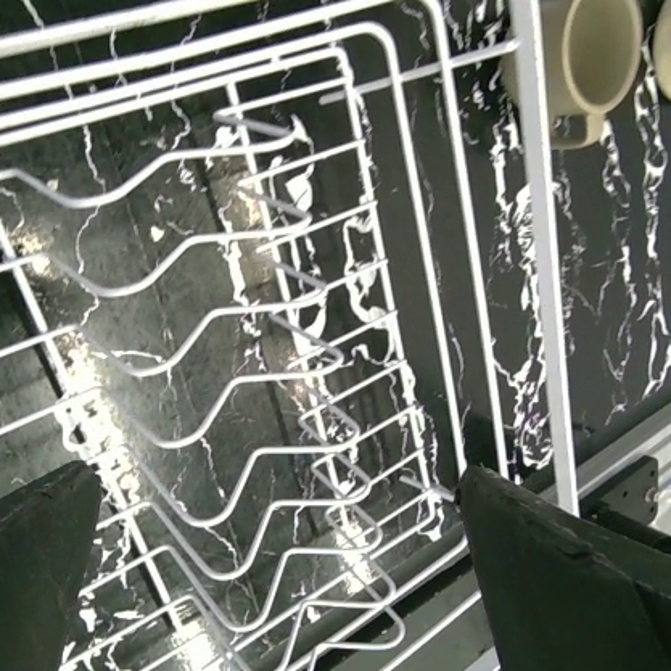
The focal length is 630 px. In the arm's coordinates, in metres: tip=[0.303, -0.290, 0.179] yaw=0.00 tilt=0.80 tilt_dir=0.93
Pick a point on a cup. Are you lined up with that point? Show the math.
Cup: at (589, 36)
Where the gripper would land if it went straight down: (94, 354)
Error right in the picture: about 0.285 m
Error up in the picture: about 0.169 m
Picture right, in the arm's axes = (cos(yaw), sin(yaw)) = (cos(0.00), sin(0.00)) = (1.000, 0.000)
Picture up, in the arm's axes = (-sin(yaw), cos(yaw)) = (0.000, 1.000)
Move = error right * picture right + error up * picture up = 0.285 * (1.000, 0.000) + 0.169 * (0.000, 1.000) = (0.285, 0.169) m
New position = tip + move = (0.303, -0.290) + (0.285, 0.169) = (0.588, -0.121) m
Length of the move = sqrt(0.285^2 + 0.169^2) = 0.331 m
Lined up (within 0.02 m)? 0.331 >= 0.02, so no
